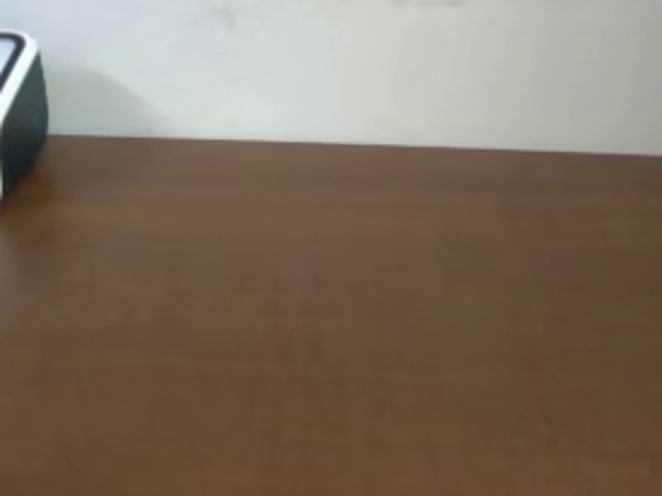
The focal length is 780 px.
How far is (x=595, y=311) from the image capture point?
0.43 meters

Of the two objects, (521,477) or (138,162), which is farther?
(138,162)

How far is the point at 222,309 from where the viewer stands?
0.43 m

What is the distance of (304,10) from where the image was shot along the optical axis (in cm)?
58.0

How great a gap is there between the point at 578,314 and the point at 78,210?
0.32 metres

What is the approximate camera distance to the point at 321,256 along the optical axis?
47.8 cm

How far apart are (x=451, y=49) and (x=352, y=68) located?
0.08 metres

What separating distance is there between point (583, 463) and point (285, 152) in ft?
1.16

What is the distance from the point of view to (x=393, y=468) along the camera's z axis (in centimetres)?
33.0

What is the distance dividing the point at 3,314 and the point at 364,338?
0.630 ft

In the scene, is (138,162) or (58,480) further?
(138,162)

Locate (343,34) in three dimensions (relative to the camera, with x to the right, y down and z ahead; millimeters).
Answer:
(9, -161, 589)

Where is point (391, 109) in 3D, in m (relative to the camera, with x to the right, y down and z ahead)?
(0.048, -0.110, 0.620)

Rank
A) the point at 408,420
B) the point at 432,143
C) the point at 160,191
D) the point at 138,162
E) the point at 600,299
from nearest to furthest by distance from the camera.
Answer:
the point at 408,420, the point at 600,299, the point at 160,191, the point at 138,162, the point at 432,143

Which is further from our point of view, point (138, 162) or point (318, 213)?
point (138, 162)

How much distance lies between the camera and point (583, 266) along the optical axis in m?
0.48

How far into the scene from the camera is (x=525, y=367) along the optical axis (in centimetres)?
39.0

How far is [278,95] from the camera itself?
61.4cm

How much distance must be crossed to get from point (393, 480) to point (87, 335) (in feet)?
0.58

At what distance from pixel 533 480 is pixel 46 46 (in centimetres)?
47.9

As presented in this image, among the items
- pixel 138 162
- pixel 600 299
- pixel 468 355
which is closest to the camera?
pixel 468 355

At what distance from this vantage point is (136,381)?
372 millimetres

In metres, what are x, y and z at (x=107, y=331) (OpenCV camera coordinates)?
(-0.116, 0.043, 0.406)
